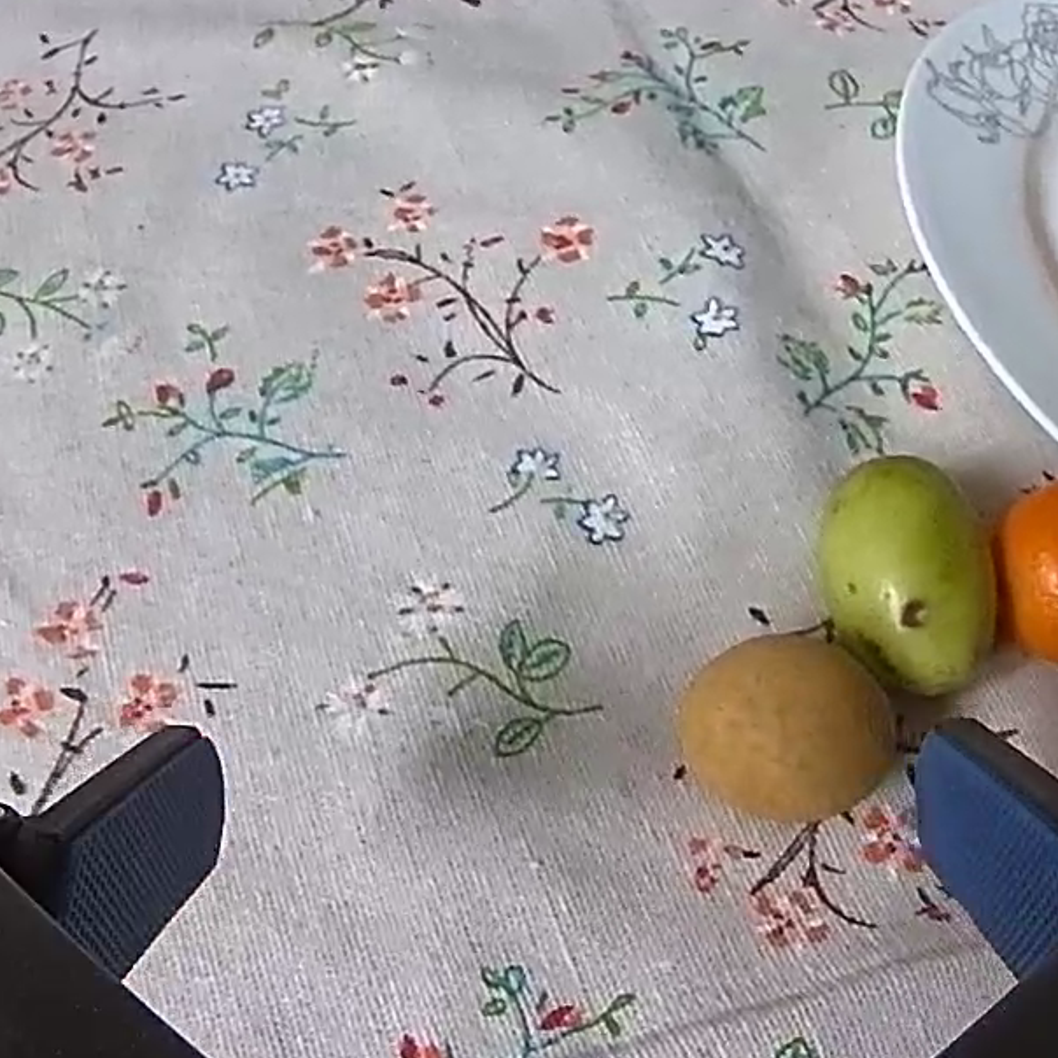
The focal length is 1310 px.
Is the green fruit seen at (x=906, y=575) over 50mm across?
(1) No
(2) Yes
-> 1
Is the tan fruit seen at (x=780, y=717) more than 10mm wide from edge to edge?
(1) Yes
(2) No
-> 1
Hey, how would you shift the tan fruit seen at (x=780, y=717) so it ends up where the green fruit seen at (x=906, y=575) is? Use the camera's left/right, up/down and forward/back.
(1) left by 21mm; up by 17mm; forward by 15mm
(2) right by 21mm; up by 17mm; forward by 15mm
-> 2
